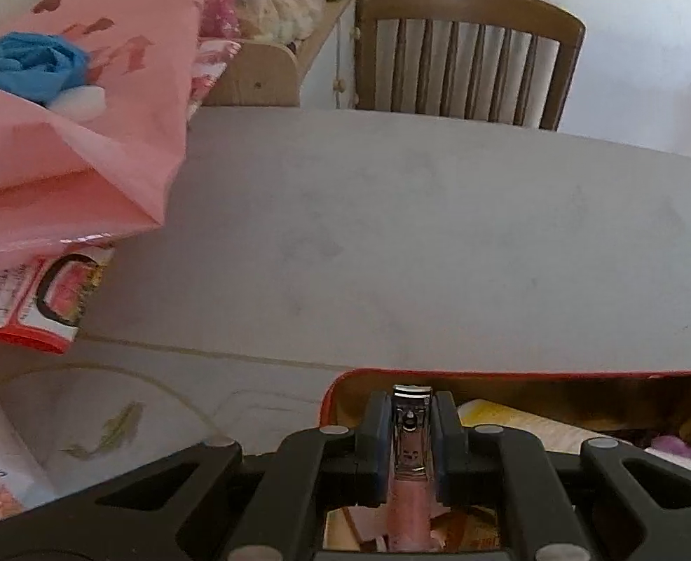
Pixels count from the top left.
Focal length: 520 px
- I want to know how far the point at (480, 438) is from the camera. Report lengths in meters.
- 0.099 m
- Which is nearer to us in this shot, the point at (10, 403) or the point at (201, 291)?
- the point at (10, 403)
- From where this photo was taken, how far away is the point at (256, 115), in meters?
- 0.506 m
